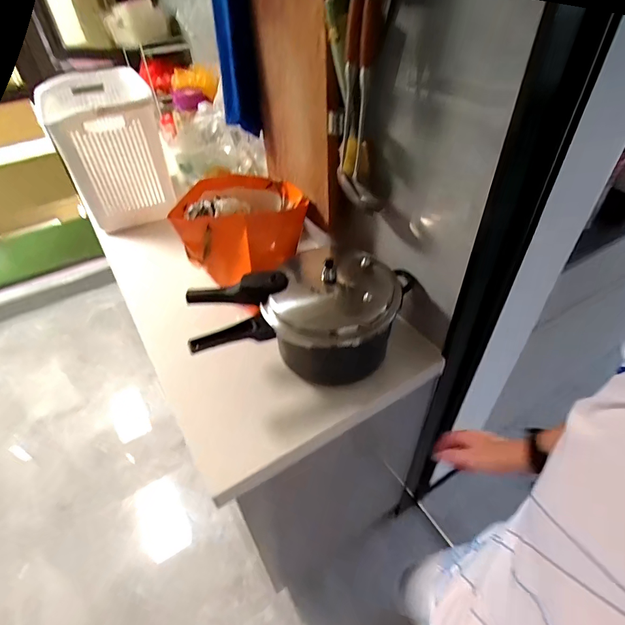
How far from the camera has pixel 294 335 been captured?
2.232 feet

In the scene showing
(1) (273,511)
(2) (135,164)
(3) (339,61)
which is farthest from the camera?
(1) (273,511)

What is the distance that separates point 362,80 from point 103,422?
1727 mm

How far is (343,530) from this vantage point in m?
1.399

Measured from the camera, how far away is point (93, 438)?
168.7 cm

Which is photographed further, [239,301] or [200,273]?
[200,273]

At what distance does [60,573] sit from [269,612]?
2.370 ft

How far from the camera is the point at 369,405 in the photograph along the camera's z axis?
774 mm

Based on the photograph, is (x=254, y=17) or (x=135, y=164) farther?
(x=135, y=164)

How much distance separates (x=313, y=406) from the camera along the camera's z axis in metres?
0.772

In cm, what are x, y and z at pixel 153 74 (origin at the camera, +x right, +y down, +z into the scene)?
(-68.1, -101.9, 169.6)

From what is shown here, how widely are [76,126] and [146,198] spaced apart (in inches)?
10.25

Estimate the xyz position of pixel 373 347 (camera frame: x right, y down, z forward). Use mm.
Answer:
(139, 78, 897)

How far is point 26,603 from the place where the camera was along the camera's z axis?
1281 millimetres

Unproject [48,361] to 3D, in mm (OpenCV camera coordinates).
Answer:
(-1261, 234, 1895)

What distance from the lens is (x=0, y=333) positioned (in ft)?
6.946

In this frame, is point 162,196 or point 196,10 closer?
point 196,10

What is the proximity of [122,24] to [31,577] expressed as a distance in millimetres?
2076

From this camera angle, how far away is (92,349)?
77.21 inches

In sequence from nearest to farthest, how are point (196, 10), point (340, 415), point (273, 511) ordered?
point (340, 415), point (196, 10), point (273, 511)

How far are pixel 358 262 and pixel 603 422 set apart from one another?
0.549 metres

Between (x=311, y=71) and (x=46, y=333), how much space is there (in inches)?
69.76

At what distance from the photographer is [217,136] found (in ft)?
3.888
